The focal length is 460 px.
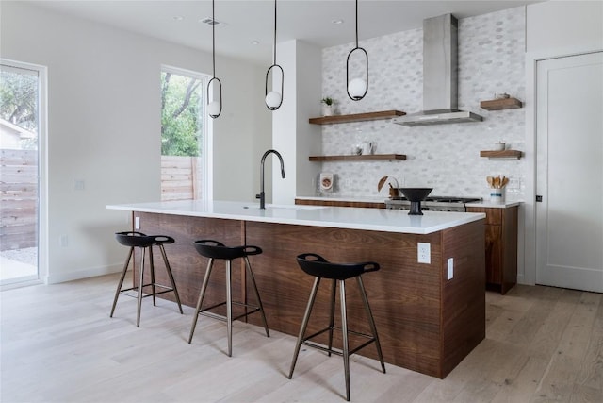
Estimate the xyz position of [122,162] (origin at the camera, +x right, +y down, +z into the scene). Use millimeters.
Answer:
(-2101, -455, 5469)

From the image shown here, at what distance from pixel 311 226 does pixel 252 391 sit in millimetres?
1105

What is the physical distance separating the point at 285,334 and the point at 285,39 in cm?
385

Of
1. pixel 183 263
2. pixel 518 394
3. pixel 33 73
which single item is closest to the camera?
pixel 518 394

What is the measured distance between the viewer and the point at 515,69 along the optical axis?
475 cm

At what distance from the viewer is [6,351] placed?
2.98 meters

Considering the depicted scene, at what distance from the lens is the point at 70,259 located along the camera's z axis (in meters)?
5.02

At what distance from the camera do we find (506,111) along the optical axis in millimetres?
4820

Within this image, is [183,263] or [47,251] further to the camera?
[47,251]

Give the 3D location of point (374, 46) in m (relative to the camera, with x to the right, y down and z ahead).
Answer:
(0.90, -1.90, 5.72)

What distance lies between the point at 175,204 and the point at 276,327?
1589 millimetres

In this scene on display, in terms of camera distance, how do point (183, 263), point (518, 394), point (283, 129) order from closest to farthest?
point (518, 394) → point (183, 263) → point (283, 129)

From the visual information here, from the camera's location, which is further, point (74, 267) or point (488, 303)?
point (74, 267)

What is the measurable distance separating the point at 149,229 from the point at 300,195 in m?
2.20

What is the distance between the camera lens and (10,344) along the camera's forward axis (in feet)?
10.2

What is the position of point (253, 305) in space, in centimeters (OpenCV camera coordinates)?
(-35, 76, 340)

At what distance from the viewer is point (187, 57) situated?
6168 mm

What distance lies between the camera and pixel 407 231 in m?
2.39

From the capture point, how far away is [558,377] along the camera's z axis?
2.57m

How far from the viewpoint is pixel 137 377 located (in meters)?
2.59

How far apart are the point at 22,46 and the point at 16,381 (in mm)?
3425

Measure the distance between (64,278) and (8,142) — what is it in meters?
1.50

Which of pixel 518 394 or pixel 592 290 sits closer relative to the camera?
pixel 518 394
